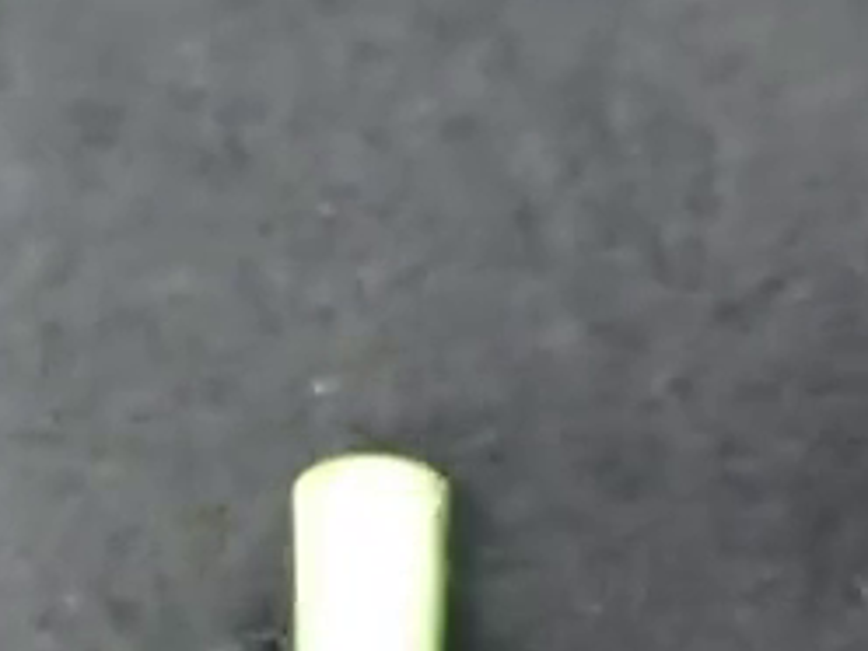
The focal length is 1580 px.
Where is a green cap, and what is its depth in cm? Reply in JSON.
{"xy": [369, 631], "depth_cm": 11.1}
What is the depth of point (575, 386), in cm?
10.8
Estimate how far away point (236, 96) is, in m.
0.10
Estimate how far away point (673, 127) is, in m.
0.10
